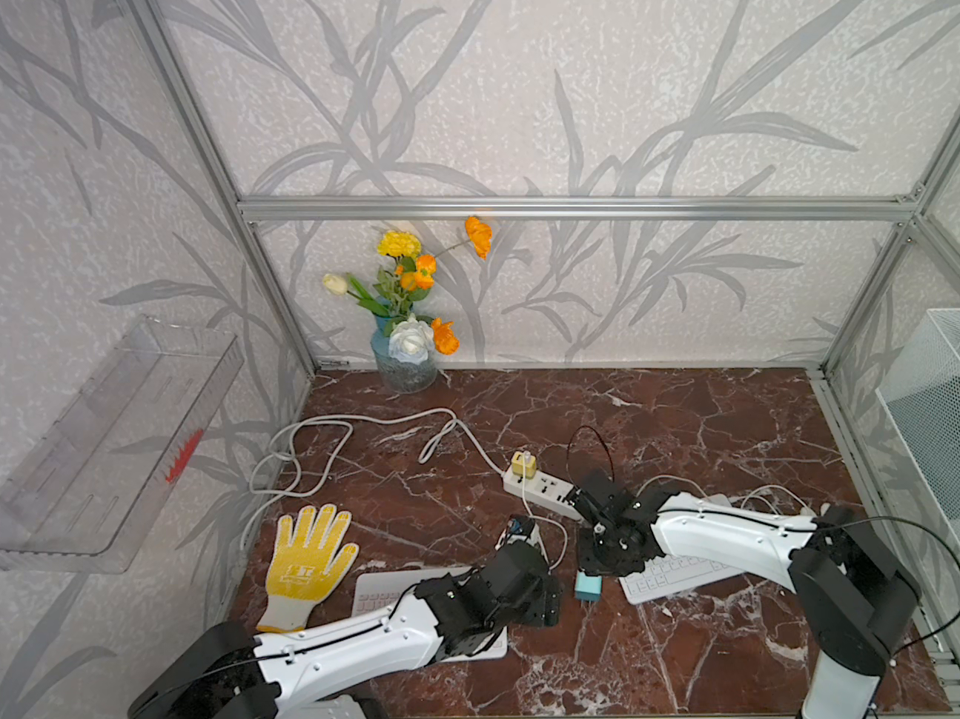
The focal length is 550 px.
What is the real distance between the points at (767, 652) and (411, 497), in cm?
65.5
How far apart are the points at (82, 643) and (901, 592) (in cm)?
92.4
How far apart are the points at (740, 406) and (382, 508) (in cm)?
76.3
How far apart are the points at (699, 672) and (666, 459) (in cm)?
39.2
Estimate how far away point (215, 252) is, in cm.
93.8
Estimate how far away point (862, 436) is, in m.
1.16
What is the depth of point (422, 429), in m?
1.12
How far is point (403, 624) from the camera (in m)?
0.55
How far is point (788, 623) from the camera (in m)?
0.87
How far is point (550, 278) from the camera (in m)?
1.11
